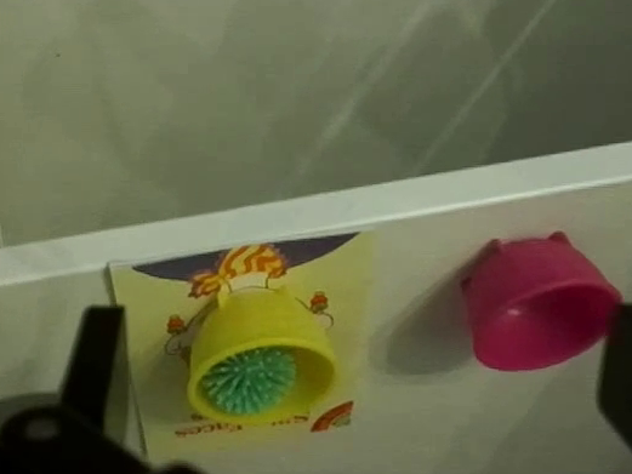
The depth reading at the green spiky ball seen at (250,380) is 34.0 cm.
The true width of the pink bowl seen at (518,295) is 5.6 cm.
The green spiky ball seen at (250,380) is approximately 3.7 cm in width.
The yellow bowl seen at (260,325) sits 32.9 cm from the camera.
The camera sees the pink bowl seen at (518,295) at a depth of 33.4 cm.
